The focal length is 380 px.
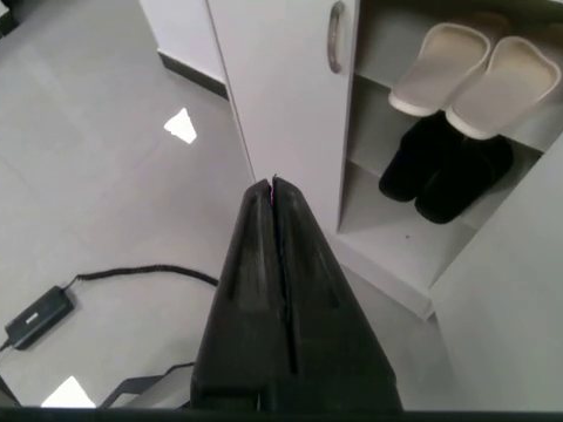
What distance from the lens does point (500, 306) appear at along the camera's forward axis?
0.62m

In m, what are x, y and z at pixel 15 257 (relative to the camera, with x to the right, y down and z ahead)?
(-0.954, 0.167, 1.280)

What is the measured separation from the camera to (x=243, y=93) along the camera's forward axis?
2.540 feet

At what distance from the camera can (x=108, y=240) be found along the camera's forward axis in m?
1.26

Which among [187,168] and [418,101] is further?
[187,168]

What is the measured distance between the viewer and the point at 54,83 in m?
1.62

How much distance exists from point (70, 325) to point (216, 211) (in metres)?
0.59

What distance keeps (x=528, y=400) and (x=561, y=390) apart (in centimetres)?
8.6

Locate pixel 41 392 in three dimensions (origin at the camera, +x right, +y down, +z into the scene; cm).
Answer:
(-71.9, 54.5, 107.5)

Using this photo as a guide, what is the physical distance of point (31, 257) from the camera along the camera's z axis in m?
1.27

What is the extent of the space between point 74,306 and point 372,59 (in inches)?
44.57

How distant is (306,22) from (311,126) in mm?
227

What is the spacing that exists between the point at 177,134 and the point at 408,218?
2.880 feet

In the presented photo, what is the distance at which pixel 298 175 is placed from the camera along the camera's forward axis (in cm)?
90.8

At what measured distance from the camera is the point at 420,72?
59.4 centimetres

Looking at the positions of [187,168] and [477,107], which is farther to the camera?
[187,168]

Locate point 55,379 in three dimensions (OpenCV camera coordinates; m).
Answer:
(-0.683, 0.510, 1.089)

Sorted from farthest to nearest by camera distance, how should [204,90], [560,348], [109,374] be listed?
[204,90], [109,374], [560,348]

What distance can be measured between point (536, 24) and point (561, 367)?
0.47 meters

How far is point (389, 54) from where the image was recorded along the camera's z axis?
628 millimetres

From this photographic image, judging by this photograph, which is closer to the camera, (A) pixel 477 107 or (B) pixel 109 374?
(A) pixel 477 107

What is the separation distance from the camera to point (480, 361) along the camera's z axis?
0.71 meters

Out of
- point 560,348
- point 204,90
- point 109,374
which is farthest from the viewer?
point 204,90
